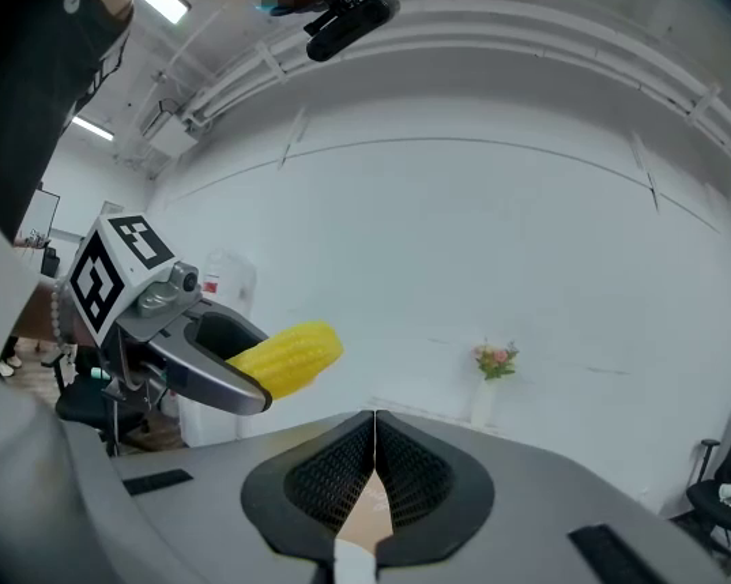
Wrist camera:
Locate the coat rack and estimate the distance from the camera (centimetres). Not in the image
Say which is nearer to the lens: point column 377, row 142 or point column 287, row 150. Point column 377, row 142
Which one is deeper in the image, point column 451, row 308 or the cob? Point column 451, row 308
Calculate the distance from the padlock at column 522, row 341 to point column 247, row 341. No padlock visible
